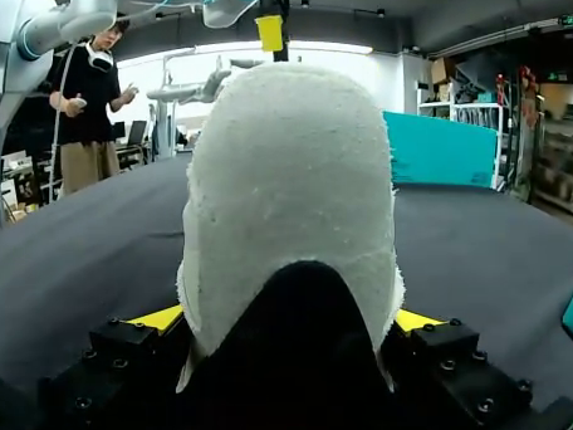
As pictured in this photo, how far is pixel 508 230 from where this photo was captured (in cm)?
25.1

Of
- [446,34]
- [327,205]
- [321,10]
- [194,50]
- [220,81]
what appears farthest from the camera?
[321,10]

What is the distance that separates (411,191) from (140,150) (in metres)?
2.350

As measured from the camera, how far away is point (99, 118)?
116.7 centimetres

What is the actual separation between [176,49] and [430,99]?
5.053m

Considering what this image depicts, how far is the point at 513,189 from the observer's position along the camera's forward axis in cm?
235.3

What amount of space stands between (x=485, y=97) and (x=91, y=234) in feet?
12.725

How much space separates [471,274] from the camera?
0.565 ft

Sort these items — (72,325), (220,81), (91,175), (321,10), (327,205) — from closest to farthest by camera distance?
(327,205) → (72,325) → (91,175) → (220,81) → (321,10)

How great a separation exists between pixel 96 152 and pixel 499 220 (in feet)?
5.500

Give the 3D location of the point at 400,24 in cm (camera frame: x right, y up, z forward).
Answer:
(232.7, 388.2, 399.4)

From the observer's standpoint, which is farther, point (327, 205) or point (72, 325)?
point (72, 325)

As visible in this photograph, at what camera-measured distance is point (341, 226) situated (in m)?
0.063

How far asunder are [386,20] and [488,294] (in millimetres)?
5876

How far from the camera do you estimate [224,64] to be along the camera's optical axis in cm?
142.0

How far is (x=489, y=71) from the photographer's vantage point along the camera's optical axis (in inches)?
86.38

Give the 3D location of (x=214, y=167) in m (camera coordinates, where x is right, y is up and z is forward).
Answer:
(-0.017, 0.011, 0.061)

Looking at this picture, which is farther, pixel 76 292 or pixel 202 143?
pixel 76 292

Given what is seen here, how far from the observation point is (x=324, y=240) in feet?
0.205

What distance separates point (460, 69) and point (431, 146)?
354.3 cm

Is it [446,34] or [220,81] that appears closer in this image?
[220,81]

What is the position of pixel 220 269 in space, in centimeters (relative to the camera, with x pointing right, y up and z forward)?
(-1.7, -1.4, 6.4)

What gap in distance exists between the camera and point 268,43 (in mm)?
227
